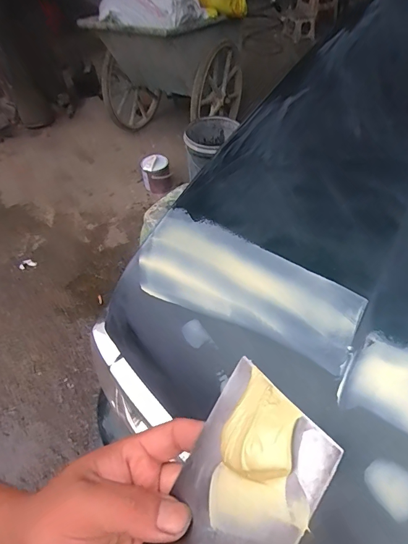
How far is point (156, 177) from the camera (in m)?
1.839
